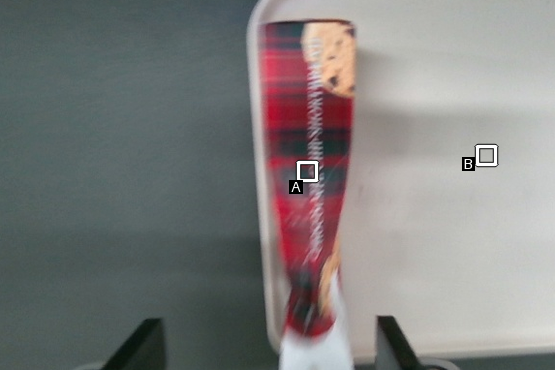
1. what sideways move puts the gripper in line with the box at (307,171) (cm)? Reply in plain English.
The sideways correction needed to align the end effector with the box at (307,171) is 1.8 centimetres right.
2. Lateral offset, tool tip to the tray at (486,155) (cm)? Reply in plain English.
The horizontal offset in the image from the tool tip to the tray at (486,155) is 14.2 centimetres right.
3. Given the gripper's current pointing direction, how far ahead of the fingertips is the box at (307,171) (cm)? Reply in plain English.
Depth-wise, along the approach, the box at (307,171) lies in front of the fingers by 1.4 centimetres.
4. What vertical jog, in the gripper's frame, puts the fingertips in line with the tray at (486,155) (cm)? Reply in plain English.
The end-effector-frame vertical offset from the gripper line to the tray at (486,155) comes out to 6.6 centimetres up.
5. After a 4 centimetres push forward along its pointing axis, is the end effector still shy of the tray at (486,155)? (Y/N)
Y
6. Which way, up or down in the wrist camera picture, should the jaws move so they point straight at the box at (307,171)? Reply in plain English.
For pointing at the box at (307,171), the required shift in the wrist image is up.
